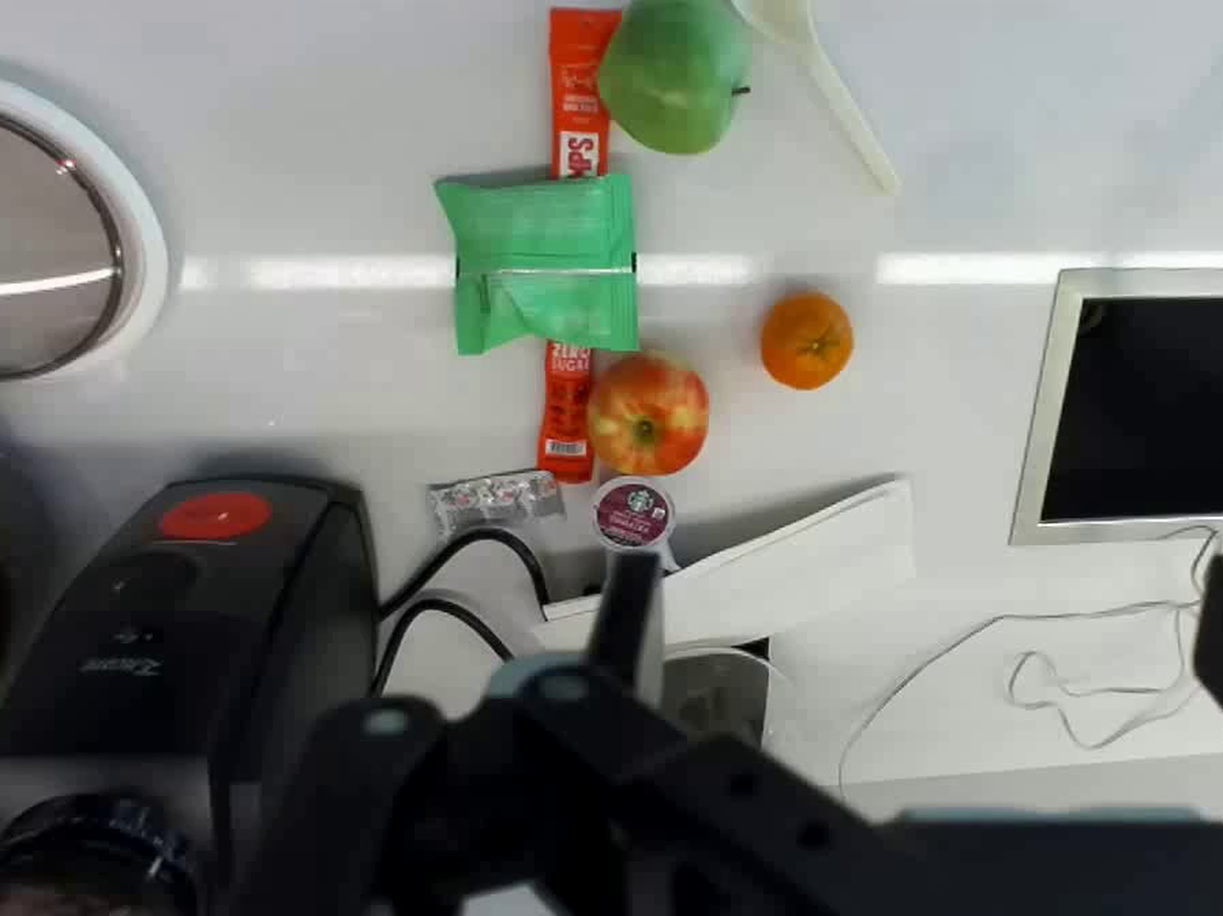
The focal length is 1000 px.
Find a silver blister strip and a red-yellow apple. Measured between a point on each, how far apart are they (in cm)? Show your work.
Silver blister strip: at (496, 500), depth ~ 59.4 cm
Red-yellow apple: at (651, 413), depth ~ 52.9 cm
Gap across the image ~ 10.8 cm
Depth gap = 59.4 - 52.9 = 6.5 cm
Distance = sqrt(gap across the image**2 + depth gap**2) = sqrt(10.8**2 + 6.5**2) = 12.6 cm
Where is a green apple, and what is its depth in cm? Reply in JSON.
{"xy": [672, 82], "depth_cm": 45.0}
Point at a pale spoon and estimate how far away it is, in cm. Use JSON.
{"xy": [844, 111], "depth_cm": 51.7}
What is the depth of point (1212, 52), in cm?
53.7
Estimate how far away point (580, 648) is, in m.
0.618
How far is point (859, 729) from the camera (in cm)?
72.2
